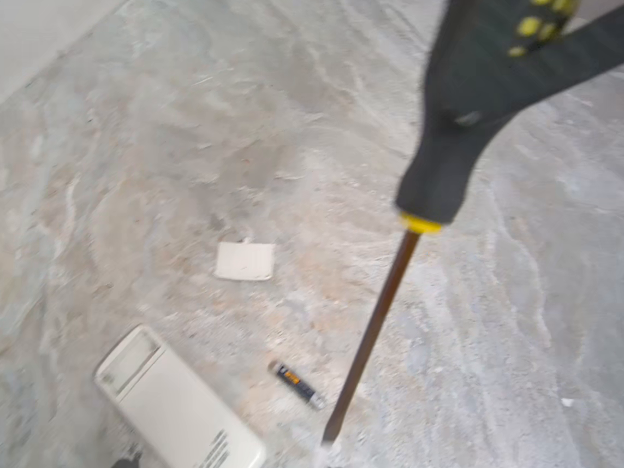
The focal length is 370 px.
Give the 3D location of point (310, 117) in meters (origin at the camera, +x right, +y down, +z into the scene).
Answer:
(-0.006, -0.112, 0.402)

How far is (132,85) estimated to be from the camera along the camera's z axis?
41.6cm

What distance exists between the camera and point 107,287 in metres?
0.290

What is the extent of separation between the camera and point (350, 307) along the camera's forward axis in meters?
0.303

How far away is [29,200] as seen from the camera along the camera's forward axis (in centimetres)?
32.8

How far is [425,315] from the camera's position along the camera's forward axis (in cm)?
30.5

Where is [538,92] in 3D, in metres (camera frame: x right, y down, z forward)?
(0.050, -0.030, 0.101)

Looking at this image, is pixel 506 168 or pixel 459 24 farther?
pixel 506 168

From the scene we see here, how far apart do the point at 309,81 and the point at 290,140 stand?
3.26 inches

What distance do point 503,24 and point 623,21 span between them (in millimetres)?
20

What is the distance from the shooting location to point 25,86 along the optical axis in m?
0.409

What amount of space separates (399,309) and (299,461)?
0.132 meters

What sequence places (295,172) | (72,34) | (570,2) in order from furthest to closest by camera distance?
(72,34), (295,172), (570,2)

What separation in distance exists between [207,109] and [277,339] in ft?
0.833

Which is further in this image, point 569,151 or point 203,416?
point 569,151

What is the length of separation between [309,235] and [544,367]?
7.49 inches

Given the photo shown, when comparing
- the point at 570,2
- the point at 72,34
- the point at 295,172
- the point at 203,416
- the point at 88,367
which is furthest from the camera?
the point at 72,34

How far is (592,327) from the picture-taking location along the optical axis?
0.314 m

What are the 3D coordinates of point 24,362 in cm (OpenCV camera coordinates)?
(-23.5, 9.8, 25.2)

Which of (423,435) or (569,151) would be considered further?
(569,151)

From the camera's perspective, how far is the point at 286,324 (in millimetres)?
290

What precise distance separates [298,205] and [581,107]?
287mm

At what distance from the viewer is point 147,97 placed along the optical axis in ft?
1.332
